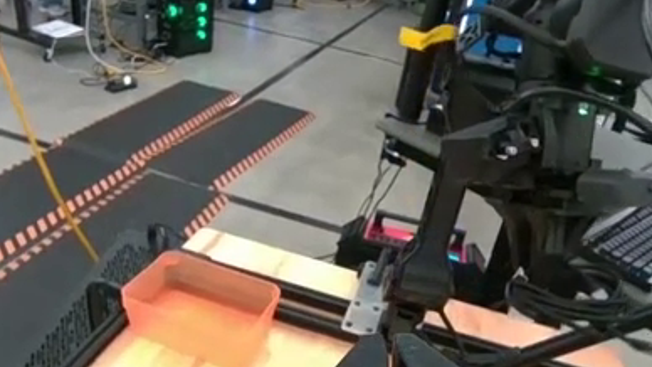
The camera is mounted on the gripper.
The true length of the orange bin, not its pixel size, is 0.196m.
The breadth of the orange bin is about 0.134m.
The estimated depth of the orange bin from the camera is 0.790m.
